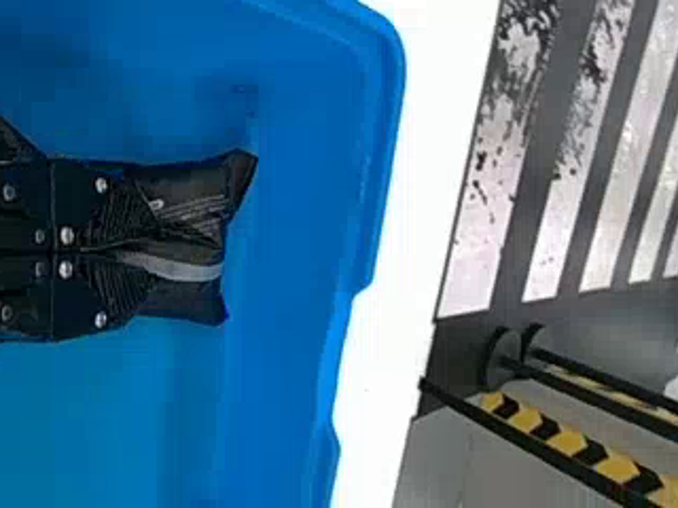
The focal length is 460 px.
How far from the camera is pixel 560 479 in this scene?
2.113 metres

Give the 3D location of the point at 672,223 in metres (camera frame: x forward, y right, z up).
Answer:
(3.990, 2.740, 0.255)

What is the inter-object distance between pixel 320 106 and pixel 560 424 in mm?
2364

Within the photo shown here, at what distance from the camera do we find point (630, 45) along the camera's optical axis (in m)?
2.478

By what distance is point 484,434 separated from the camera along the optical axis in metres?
2.371

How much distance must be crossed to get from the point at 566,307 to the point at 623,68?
134.6 cm

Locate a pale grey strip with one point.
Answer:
(181, 267)

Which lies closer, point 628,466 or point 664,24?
point 628,466

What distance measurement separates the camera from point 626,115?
2.699 m

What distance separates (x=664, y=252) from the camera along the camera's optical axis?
4.041 metres

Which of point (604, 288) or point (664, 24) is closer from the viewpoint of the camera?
point (664, 24)

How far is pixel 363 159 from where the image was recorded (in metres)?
0.209

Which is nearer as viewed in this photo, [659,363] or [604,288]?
[604,288]

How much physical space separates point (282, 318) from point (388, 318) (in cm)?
14.8

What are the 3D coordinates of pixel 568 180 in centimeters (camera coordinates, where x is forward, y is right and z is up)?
(240.0, 115.1, 37.0)

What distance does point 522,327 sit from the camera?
2.484 metres

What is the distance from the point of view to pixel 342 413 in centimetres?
35.6

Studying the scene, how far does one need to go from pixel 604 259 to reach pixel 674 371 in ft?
12.210
